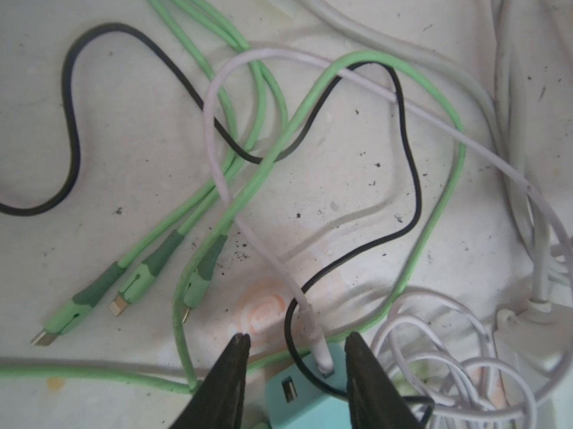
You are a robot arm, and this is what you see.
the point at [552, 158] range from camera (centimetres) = 16
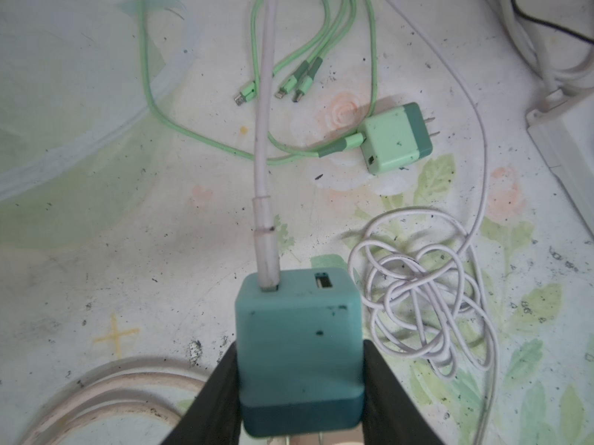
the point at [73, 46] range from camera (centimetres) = 20
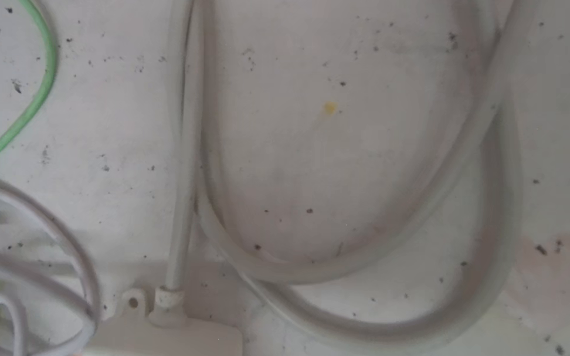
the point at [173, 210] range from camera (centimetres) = 15
